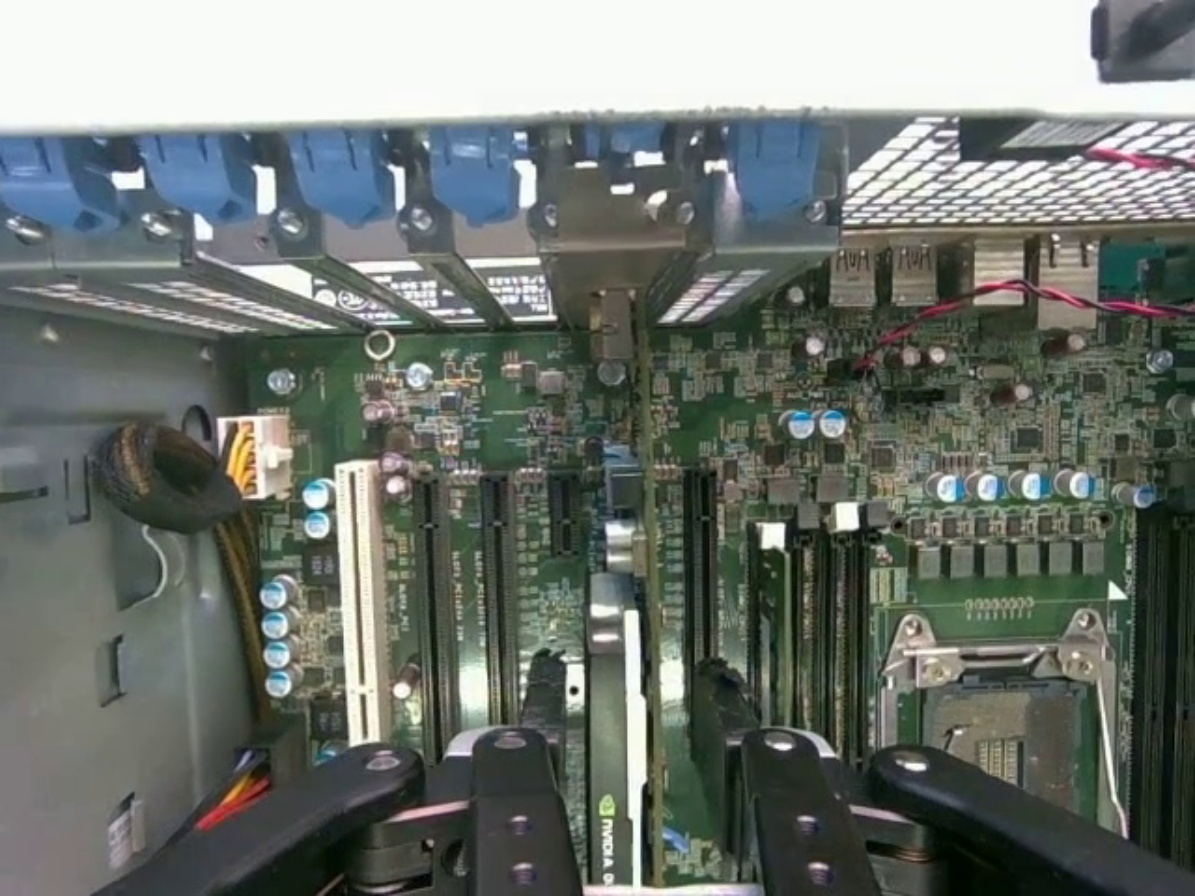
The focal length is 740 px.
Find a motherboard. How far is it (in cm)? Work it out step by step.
Pixel: (885, 542)
Endpoints: (280, 624), (1156, 544)
Apparent size = √((1156 - 280)² + (624 - 544)²) = 880 px
Actual size ≈ 27.2 cm
Depth = focal length × actual size / apparent size = 740 × 27.2 / 880 = 22.9 cm
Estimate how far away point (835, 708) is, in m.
0.23
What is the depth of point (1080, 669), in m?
0.23
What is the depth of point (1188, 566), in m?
0.23
